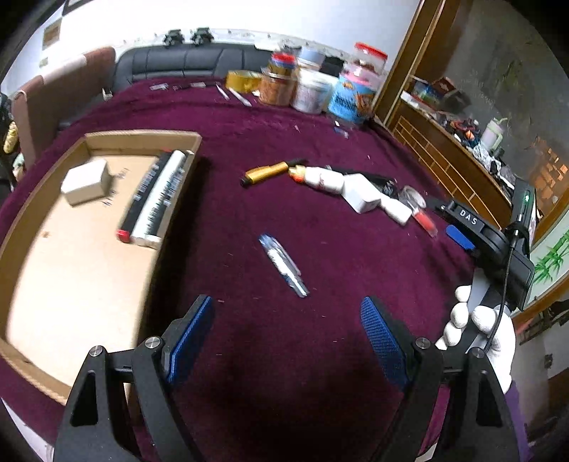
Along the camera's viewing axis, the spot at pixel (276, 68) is 380 mm out.
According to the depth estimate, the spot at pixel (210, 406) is 111 mm from the camera.
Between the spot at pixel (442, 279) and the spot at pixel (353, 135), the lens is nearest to the spot at pixel (442, 279).
